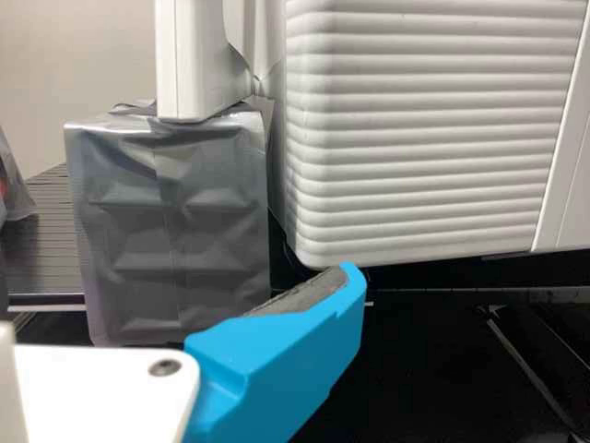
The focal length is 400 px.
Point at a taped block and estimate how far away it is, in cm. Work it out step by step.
Position in the image: (166, 221)
Endpoints: (75, 230), (267, 218)
Size in the image = √((267 - 75)² + (230 - 218)²) = 192 px
Physical size ≈ 9.4 cm
Distance = focal length × physical size / size in the image = 400 × 9.4 / 192 = 19.6 cm
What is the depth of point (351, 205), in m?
0.19
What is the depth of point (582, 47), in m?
0.18
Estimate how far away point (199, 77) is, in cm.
17.3
